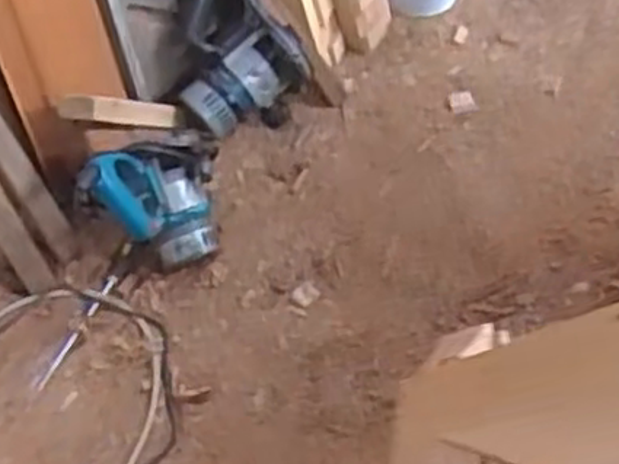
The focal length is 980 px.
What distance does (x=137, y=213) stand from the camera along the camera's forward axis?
1.457 m

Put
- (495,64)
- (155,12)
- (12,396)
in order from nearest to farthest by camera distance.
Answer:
(12,396) → (155,12) → (495,64)

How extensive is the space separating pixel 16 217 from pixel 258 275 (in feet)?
1.301

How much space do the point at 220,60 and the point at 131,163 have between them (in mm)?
291

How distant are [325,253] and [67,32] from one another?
21.70 inches

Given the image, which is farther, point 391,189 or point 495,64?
point 495,64

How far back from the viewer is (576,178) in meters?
1.686

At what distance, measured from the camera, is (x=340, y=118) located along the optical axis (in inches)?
69.98

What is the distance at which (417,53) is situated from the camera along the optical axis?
1911mm

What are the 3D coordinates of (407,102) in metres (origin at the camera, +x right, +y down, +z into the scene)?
(0.183, -0.244, 1.837)

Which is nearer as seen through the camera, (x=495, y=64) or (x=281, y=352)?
(x=281, y=352)

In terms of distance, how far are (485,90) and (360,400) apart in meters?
0.685

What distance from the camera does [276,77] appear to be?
1.706m

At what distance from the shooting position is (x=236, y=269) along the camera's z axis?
5.243ft

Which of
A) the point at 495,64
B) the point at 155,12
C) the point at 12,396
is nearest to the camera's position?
the point at 12,396

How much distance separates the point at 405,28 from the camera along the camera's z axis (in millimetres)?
1945

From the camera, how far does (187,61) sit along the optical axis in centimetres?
172.4

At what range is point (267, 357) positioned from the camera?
5.034 ft

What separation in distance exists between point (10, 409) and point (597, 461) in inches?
39.28

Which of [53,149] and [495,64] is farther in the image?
[495,64]

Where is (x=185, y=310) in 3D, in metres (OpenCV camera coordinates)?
(-0.197, 0.125, 1.546)

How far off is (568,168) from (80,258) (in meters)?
0.840

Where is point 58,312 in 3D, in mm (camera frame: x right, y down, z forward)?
(-388, 124, 1504)
